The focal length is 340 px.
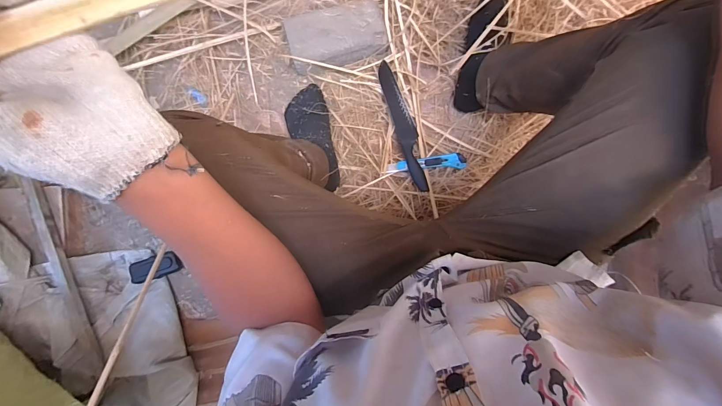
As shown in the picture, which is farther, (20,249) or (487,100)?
(20,249)

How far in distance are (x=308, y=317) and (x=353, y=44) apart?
57.7 cm

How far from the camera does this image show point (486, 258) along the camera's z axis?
15.12 inches

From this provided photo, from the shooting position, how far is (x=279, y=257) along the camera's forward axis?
0.333 meters

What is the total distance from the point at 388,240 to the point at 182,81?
0.645 meters

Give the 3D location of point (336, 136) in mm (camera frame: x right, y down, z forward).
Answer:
(-55, -151, 762)

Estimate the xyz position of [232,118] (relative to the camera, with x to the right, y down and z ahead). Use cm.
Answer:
(-29.6, -19.6, 77.5)

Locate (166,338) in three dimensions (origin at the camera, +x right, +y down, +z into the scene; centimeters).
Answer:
(-42.2, 29.4, 72.9)

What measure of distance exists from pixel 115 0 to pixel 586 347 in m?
0.377

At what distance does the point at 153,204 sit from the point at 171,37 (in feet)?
2.302

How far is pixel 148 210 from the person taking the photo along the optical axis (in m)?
0.246

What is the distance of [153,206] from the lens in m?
0.245

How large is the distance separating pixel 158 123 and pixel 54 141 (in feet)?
0.192

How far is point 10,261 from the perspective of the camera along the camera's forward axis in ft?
2.303

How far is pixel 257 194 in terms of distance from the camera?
0.350 meters

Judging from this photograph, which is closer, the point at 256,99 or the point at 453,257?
the point at 453,257

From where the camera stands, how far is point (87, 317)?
736mm

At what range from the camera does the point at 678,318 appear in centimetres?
20.9

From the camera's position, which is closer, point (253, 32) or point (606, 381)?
point (606, 381)

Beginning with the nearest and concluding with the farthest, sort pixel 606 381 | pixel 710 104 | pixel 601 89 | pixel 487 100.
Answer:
pixel 606 381
pixel 710 104
pixel 601 89
pixel 487 100

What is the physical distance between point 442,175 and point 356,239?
379 mm

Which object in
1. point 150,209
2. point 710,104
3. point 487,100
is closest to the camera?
point 150,209

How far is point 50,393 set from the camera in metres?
0.544
